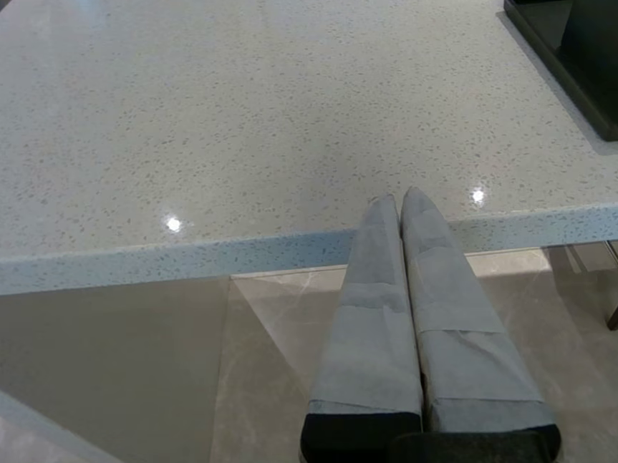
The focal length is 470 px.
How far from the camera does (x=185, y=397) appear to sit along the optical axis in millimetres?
997

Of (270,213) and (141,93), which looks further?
(141,93)

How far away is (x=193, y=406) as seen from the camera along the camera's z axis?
104.0 cm

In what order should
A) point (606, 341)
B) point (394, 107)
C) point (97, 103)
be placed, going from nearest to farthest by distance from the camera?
point (394, 107)
point (97, 103)
point (606, 341)

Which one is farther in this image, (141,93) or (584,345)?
(584,345)

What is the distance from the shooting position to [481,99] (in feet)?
1.303

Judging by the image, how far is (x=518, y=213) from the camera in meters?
0.306

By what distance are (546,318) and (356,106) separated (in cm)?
102.8

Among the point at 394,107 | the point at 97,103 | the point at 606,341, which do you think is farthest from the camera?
the point at 606,341

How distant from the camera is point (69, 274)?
0.355m

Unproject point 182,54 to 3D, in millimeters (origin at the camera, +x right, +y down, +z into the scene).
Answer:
(-130, -184, 503)

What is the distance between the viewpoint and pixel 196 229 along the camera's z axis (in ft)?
1.101

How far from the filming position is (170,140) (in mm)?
405

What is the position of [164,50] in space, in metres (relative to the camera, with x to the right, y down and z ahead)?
(-0.152, -0.192, 0.514)

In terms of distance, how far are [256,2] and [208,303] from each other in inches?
31.94

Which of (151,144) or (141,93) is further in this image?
(141,93)

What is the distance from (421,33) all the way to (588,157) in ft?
0.757

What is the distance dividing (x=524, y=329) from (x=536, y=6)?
2.981 ft

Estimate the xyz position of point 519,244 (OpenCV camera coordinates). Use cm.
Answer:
(15.1, 0.9, 32.4)

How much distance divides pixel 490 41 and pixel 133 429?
0.755 m

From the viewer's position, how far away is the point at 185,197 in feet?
1.175

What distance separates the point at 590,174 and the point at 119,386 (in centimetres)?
70.7

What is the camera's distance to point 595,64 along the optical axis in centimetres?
36.7
